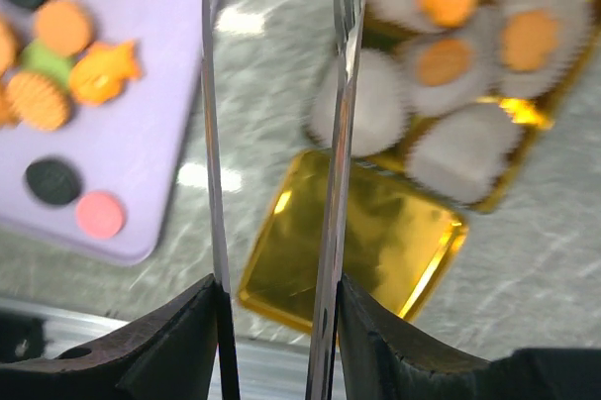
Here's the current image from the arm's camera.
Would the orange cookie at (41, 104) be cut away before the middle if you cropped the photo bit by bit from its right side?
No

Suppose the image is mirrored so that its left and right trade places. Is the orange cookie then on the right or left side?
Right

